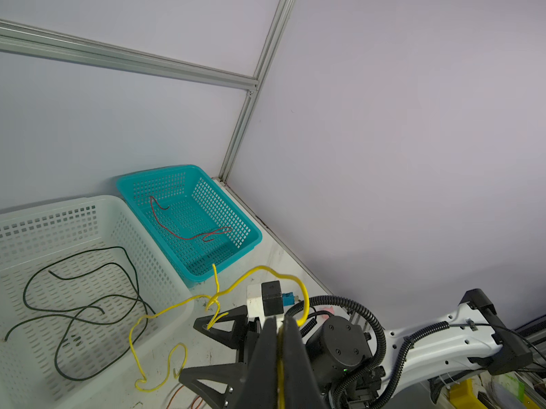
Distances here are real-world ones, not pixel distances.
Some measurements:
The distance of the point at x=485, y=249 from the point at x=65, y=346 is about 37 inches.
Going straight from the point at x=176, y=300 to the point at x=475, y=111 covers 30 inches.
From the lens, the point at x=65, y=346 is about 17 inches away.
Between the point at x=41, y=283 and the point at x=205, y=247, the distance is 14 inches.
